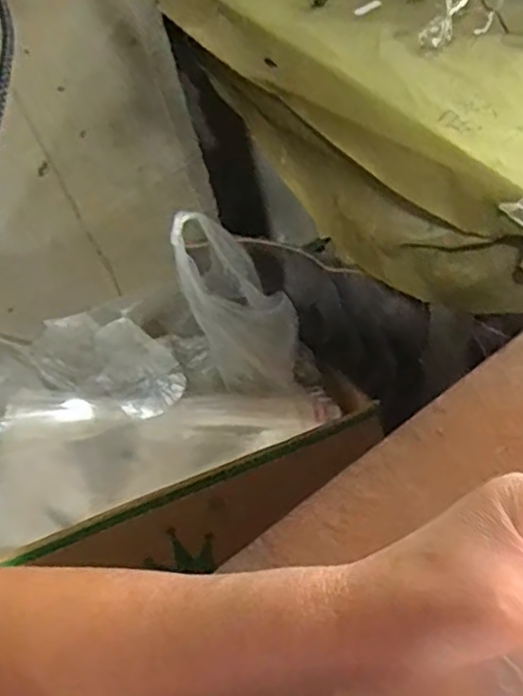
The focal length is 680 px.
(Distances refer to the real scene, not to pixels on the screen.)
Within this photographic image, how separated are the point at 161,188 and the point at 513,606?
0.685m

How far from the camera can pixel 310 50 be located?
0.550 m

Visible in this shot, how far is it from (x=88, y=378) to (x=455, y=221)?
45.4 cm

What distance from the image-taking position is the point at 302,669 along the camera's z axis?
246mm

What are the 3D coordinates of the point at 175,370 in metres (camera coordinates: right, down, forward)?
(-0.087, 0.025, 0.730)

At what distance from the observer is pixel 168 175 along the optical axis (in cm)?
80.4

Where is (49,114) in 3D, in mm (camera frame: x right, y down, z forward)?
(-197, -220, 679)

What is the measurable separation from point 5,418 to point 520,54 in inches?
24.06

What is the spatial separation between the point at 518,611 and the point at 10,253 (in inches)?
26.26

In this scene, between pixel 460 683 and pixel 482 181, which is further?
pixel 482 181

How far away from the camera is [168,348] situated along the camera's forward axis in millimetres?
743

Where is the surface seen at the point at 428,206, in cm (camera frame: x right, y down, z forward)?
(11.8, -9.8, 46.5)

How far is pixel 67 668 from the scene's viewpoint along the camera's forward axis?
0.891ft

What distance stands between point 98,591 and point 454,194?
32.5 centimetres

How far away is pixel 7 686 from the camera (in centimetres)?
27.6

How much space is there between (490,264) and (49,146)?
1.461 ft

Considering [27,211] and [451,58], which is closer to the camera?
[451,58]

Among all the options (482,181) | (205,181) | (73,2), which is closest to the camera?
(482,181)

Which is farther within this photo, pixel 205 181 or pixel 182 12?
pixel 205 181

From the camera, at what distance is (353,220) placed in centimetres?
61.4

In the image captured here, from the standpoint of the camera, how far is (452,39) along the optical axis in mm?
508

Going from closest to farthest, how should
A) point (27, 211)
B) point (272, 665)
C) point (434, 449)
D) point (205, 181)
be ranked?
point (272, 665) < point (434, 449) < point (27, 211) < point (205, 181)

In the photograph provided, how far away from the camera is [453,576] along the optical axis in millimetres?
218
